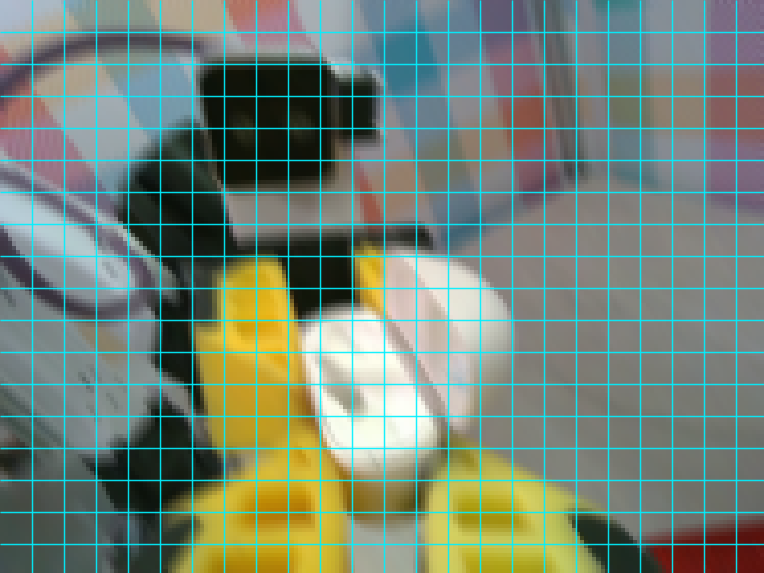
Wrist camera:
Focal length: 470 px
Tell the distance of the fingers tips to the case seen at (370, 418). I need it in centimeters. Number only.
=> 1.8
